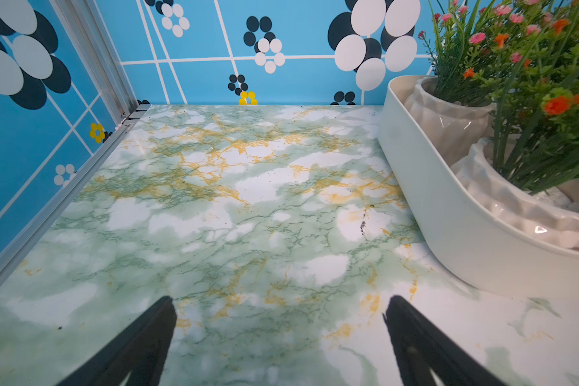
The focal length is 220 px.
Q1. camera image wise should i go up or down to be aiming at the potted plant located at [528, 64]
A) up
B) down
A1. A) up

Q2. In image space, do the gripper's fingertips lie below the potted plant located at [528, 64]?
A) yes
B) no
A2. A) yes

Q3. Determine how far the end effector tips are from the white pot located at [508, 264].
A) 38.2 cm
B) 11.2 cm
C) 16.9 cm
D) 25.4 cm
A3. C) 16.9 cm

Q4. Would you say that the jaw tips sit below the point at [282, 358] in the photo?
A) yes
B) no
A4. B) no

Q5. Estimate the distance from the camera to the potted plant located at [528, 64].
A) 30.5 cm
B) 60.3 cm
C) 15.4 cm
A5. C) 15.4 cm

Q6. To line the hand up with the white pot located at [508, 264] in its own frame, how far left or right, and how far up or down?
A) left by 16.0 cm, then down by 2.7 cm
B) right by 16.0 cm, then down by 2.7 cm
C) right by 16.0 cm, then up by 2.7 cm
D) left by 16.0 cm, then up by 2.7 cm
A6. B) right by 16.0 cm, then down by 2.7 cm

